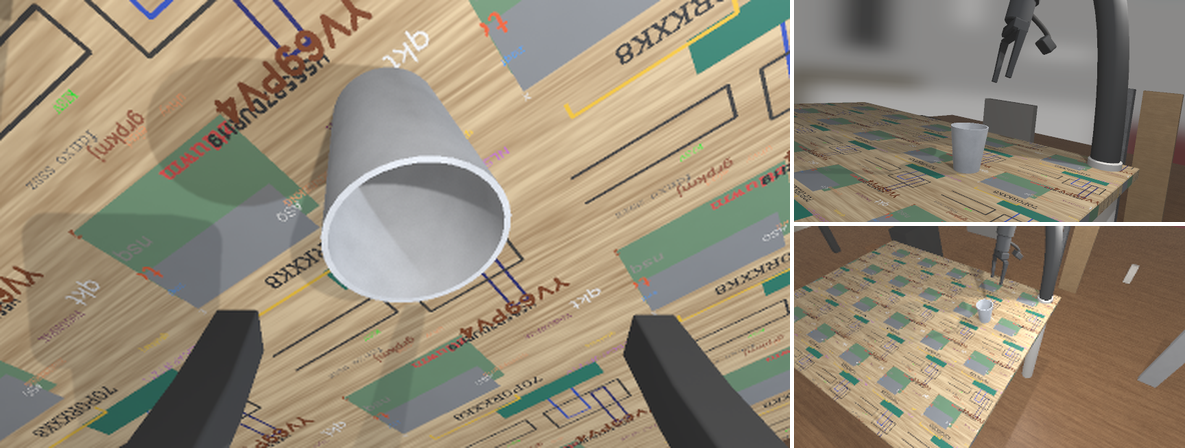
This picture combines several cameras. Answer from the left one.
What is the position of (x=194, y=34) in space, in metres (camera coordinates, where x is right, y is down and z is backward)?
(-0.097, -0.091, -0.301)

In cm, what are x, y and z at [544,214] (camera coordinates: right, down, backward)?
(10.5, -0.6, -41.3)

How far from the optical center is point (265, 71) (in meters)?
0.318

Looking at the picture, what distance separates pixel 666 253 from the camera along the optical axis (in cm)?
45.8

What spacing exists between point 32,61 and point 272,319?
0.222 metres

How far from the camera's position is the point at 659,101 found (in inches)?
14.43

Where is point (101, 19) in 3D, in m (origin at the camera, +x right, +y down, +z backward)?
(-0.137, -0.094, -0.291)

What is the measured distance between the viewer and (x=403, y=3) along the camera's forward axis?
0.307 metres

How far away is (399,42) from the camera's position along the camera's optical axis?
31.9 centimetres

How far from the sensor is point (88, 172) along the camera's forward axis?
0.340 metres

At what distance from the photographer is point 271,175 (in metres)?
0.359

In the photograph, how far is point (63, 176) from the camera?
0.340 metres

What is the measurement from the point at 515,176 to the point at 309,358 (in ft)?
0.732

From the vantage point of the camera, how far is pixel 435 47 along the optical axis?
1.062 feet

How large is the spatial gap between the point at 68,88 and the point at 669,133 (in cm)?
34.8
